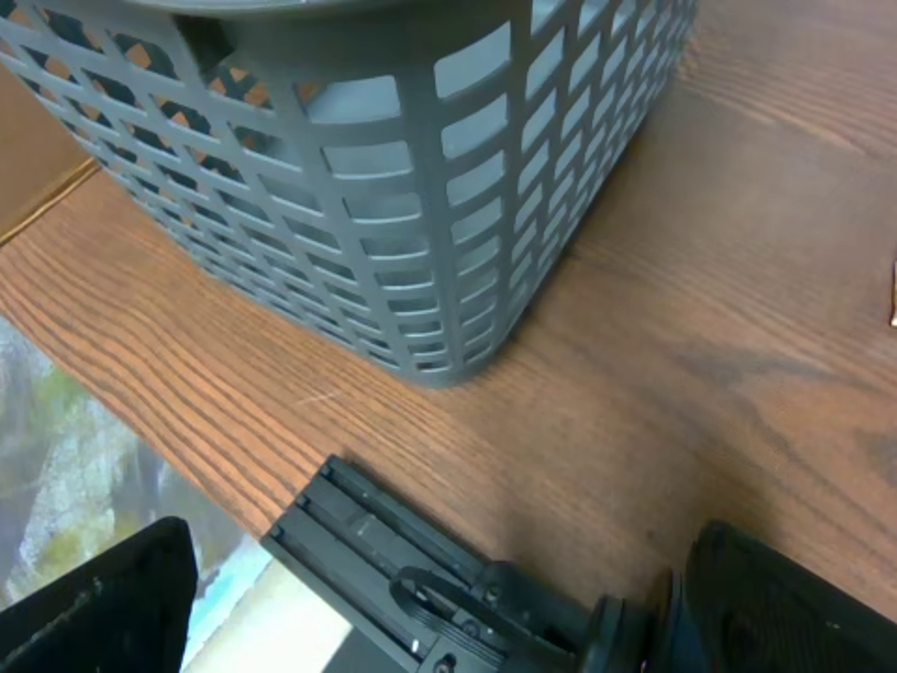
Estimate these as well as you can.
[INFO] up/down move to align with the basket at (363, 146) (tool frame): Up by 4.5 centimetres.
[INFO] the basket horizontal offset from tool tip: Left by 2.0 centimetres.
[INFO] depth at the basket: 17.4 centimetres.
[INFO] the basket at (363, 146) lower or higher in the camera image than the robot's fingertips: Higher.
